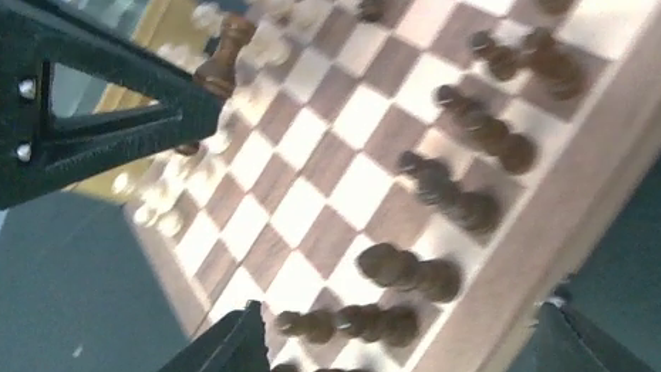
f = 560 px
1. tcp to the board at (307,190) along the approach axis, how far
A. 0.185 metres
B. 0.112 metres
A
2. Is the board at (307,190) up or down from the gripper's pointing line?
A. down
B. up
A
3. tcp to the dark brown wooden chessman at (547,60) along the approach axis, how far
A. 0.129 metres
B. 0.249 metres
A
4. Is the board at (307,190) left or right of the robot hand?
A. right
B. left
B
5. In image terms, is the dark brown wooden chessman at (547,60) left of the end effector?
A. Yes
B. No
B
